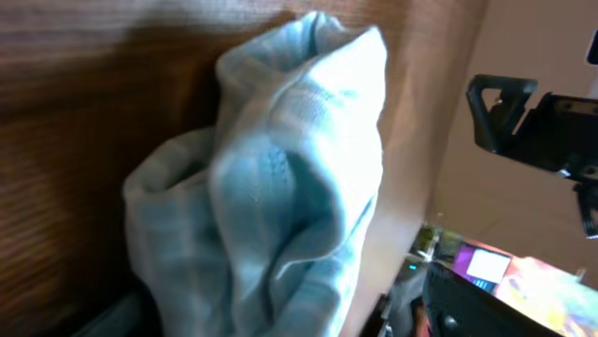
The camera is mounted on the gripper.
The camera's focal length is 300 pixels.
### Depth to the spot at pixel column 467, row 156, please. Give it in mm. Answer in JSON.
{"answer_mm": 696}

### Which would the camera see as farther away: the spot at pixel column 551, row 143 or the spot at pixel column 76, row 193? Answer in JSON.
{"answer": "spot at pixel column 551, row 143"}

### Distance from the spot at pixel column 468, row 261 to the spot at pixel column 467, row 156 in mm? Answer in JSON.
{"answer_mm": 1606}

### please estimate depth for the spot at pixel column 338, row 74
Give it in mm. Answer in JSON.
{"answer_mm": 71}

